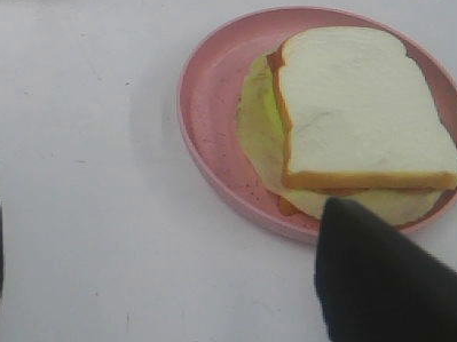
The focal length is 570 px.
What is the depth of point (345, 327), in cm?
10.7
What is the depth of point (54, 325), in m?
0.34
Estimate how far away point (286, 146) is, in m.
0.37
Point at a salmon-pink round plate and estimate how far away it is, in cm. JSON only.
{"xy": [211, 84], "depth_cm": 45.7}
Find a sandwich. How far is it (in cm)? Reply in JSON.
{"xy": [338, 116], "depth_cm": 38.2}
